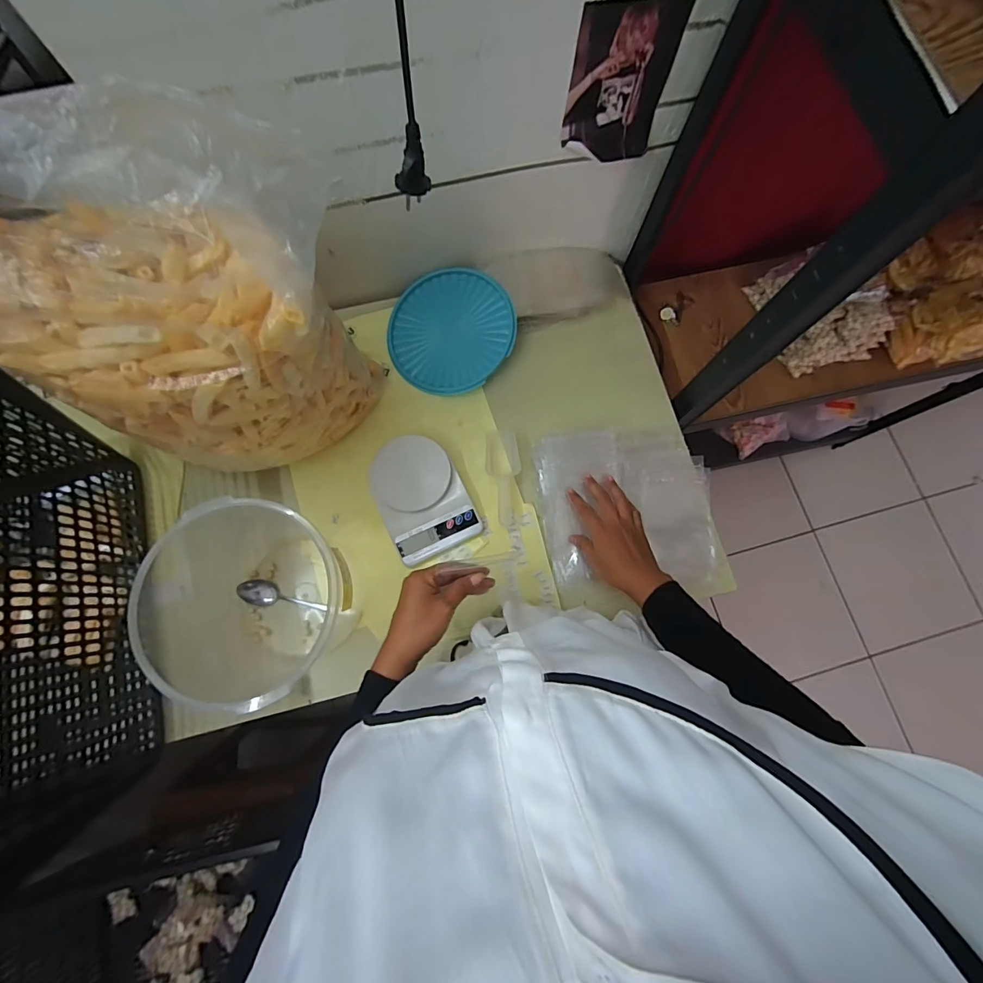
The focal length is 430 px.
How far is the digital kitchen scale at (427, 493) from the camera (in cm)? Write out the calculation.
Edge pixels: (391, 440), (446, 552)
Actual span ≈ 18.4 cm
Span in pixels = sqrt((446 - 391)^2 + (552 - 440)^2) = 125 px
Distance = focal length * actual span / span in pixels = 430 * 18.4 / 125 = 63.3 cm
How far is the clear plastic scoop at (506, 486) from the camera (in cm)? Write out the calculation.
Edge pixels: (504, 431), (504, 528)
Actual span ≈ 14.6 cm
Span in pixels = 528 - 431 = 97 px
Distance = focal length * actual span / span in pixels = 430 * 14.6 / 97 = 64.7 cm
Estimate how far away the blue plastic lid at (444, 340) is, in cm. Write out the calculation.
Edge pixels: (386, 331), (517, 330)
Actual span ≈ 21.1 cm
Span in pixels = sqrt((517 - 386)^2 + (331 - 330)^2) = 131 px
Distance = focal length * actual span / span in pixels = 430 * 21.1 / 131 = 69.3 cm
